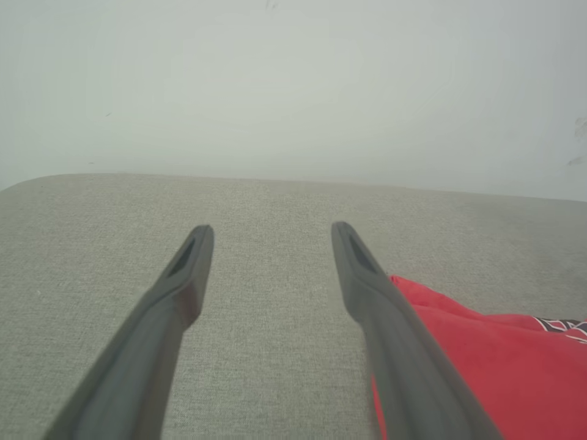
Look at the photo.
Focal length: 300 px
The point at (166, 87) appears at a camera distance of 22.8 in.
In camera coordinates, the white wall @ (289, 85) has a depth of 23.1 in.
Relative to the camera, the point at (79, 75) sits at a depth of 22.0 in.
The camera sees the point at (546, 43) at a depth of 22.3 in.
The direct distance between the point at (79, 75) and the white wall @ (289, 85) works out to 16.2 in.
